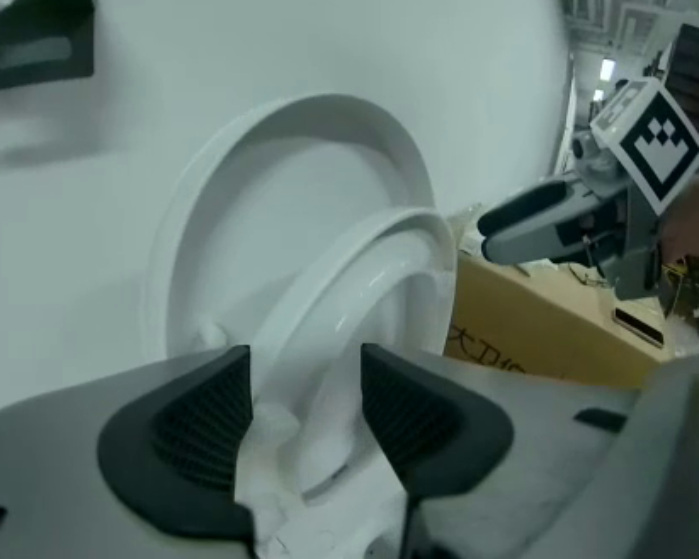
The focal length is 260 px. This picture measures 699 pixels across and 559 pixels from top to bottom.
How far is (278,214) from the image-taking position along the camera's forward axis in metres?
0.194

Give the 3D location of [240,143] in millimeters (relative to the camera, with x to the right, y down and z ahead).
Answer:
(-72, -90, 145)

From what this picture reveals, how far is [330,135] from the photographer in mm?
205

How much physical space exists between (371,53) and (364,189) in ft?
1.106

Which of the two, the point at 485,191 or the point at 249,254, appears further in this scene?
the point at 485,191

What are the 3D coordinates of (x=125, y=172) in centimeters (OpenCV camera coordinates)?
(-27.5, -12.1, 22.4)

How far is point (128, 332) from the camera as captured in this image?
33.4 centimetres

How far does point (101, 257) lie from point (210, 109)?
255 mm

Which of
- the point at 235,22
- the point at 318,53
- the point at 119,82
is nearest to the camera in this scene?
the point at 119,82

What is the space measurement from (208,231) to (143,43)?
26.6 centimetres

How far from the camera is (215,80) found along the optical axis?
0.776 ft

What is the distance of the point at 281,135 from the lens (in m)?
0.168

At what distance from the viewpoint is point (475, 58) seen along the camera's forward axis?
1.995 ft

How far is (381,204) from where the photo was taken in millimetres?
299

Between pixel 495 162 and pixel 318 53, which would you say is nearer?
pixel 318 53

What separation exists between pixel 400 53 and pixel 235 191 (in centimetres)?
51.9

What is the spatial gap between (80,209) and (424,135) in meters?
0.730

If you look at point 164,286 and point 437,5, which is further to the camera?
point 437,5

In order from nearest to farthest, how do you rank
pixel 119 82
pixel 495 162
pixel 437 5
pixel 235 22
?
pixel 119 82, pixel 235 22, pixel 437 5, pixel 495 162

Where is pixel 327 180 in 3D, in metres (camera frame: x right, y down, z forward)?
(-0.019, -0.090, 0.223)

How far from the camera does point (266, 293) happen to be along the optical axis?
0.213 meters

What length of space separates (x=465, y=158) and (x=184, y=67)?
2.977ft

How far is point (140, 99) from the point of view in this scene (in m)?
0.190
